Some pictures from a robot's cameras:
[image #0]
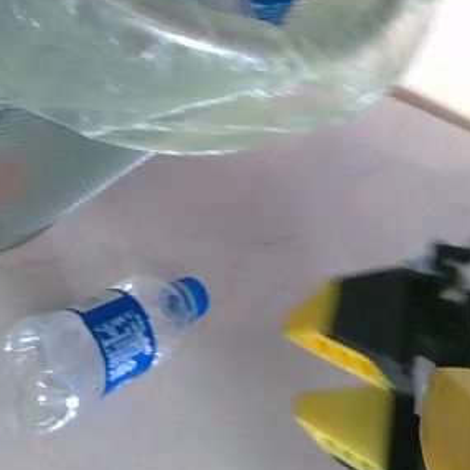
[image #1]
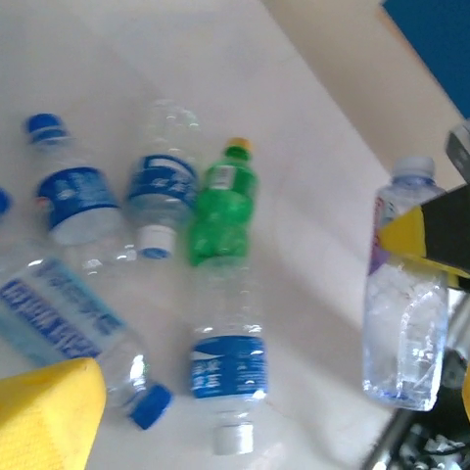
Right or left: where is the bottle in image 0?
left
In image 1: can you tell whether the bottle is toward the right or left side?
right
